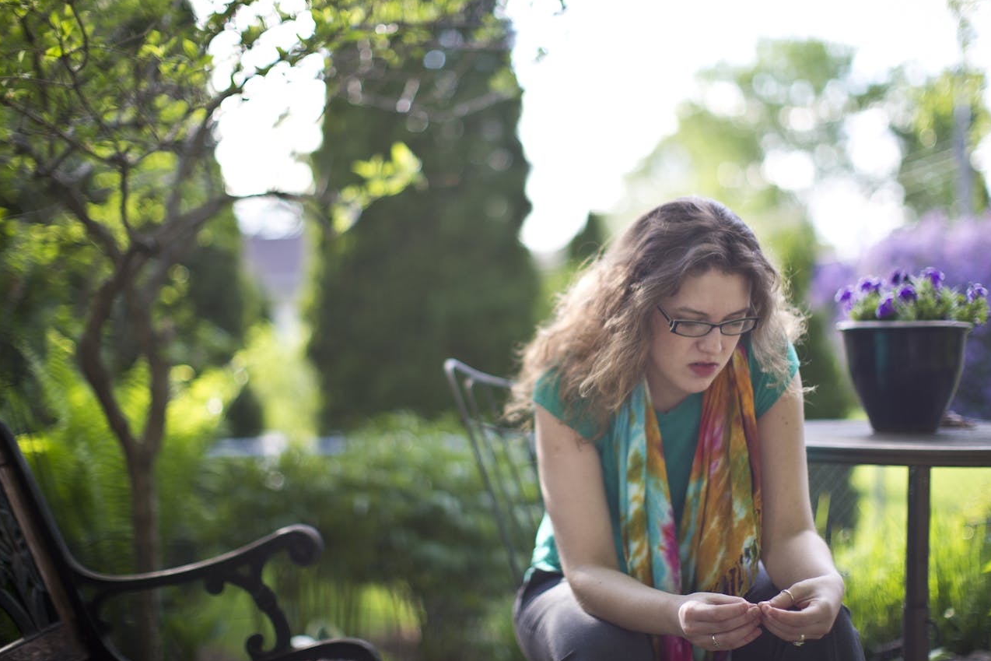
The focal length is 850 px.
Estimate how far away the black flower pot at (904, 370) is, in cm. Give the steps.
Opposite edges: (837, 327), (972, 328)
True span ≈ 33.6 cm
Span in the image = √((972 − 837)² + (328 − 327)²) = 135 px
Depth = focal length × true span / span in the image = 850 × 33.6 / 135 = 211.6 cm
